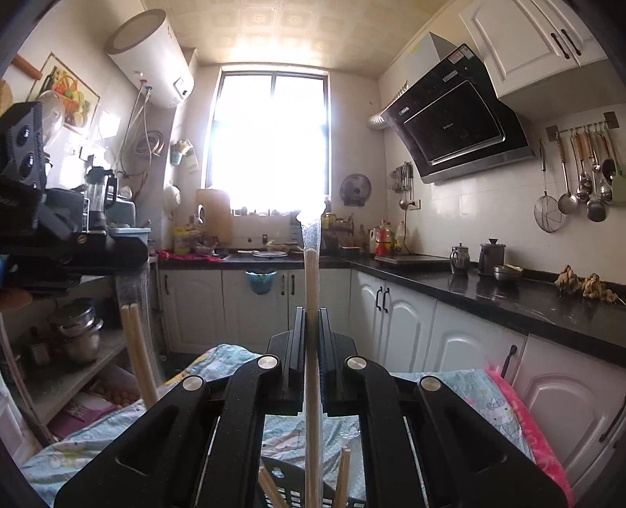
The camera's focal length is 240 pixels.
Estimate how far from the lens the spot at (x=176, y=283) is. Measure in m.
1.34
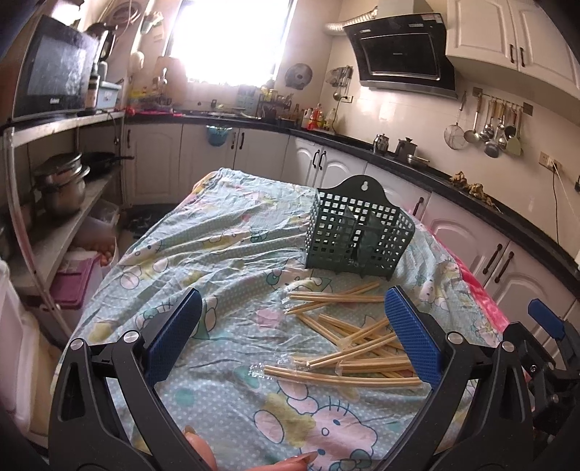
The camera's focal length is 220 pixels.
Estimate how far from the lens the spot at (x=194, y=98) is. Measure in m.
1.62
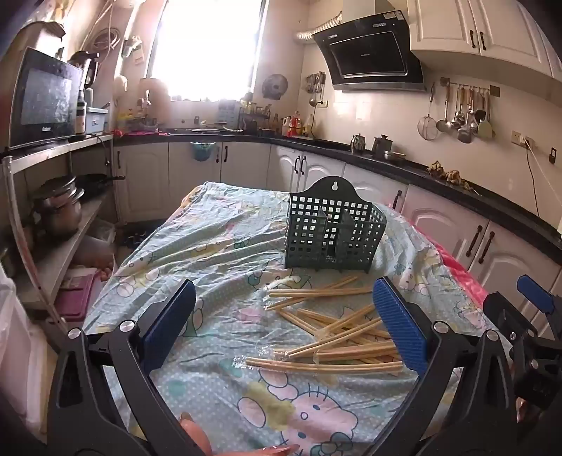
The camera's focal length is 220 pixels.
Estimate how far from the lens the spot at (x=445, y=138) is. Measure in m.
0.98
